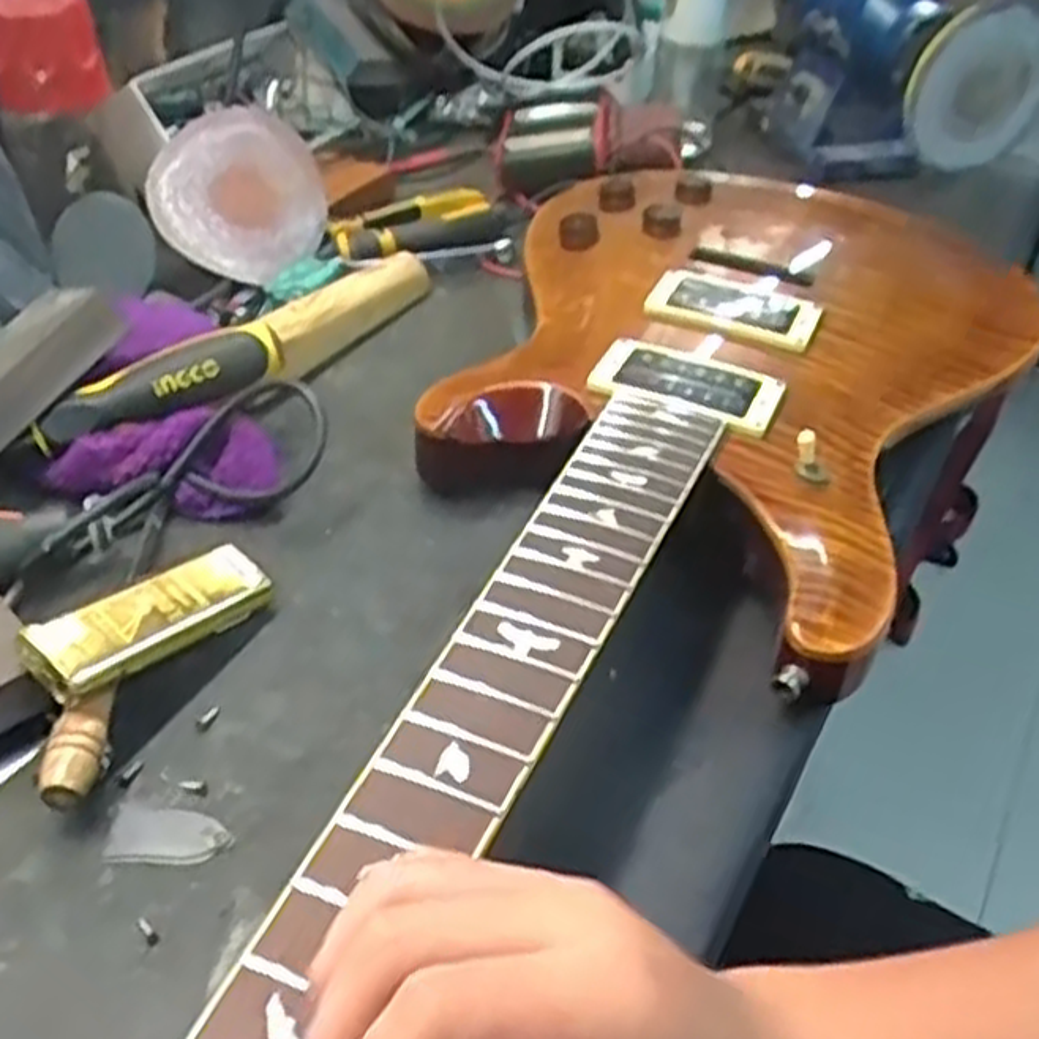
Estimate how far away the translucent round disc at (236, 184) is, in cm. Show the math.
Opposite edges: (143, 192), (326, 192)
True size ≈ 11.7 cm
Size in the image = 326 - 143 = 183 px
Focal length ≈ 1090 px
Depth = focal length × true size / size in the image = 1090 × 11.7 / 183 = 69.7 cm
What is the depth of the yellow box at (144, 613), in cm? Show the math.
Opposite edges: (27, 671), (265, 574)
True size ≈ 10.9 cm
Size in the image = √((265 - 27)² + (671 - 574)²) = 257 px
Depth = focal length × true size / size in the image = 1090 × 10.9 / 257 = 46.2 cm
